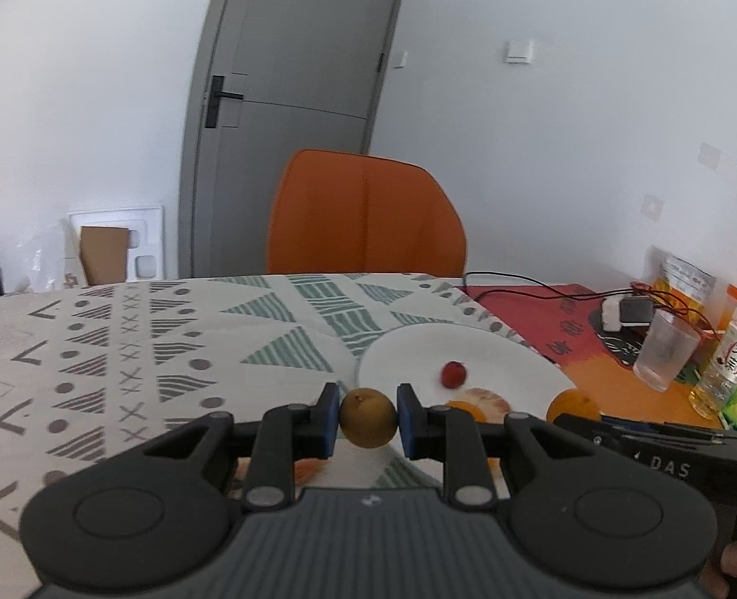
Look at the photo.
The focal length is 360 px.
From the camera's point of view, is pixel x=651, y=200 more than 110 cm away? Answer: no
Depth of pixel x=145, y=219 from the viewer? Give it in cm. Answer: roughly 127.6 cm
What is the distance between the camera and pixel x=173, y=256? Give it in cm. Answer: roughly 142.3 cm
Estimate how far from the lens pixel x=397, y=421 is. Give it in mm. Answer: roughly 127 mm
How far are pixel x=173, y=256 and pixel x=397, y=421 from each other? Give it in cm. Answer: roughly 159.0 cm
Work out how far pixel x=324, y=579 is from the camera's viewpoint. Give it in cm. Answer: roughly 3.9 cm
